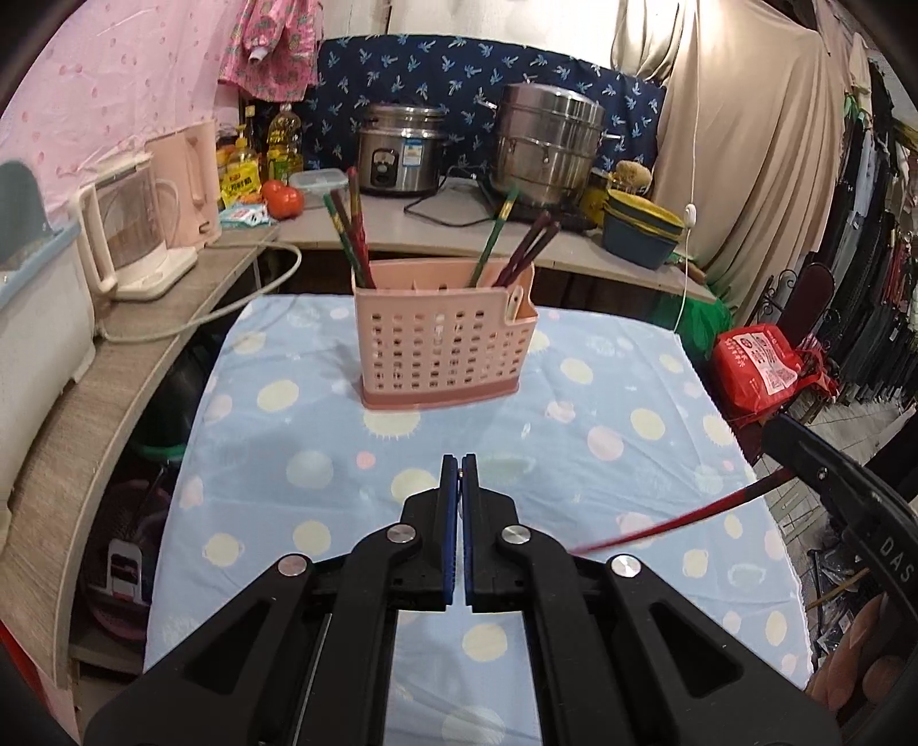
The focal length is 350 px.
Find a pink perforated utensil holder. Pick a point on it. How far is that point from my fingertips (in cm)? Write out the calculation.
Where the fingertips would meet: at (459, 464), depth ≈ 13.1 cm
Pink perforated utensil holder: at (438, 343), depth ≈ 33.8 cm
Forward = object depth − fingertip depth = 33.8 − 13.1 = 20.7 cm
Right of the fingertips ≈ -2.1 cm
Down from the fingertips ≈ -6.3 cm
Total distance = √(forward² + right² + down²) = √(20.7² + (-2.1)² + (-6.3)²) = 21.7 cm
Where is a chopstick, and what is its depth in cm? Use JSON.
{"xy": [495, 229], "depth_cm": 34.3}
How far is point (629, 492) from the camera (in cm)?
33.0
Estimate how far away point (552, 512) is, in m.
0.310
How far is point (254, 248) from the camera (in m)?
0.514
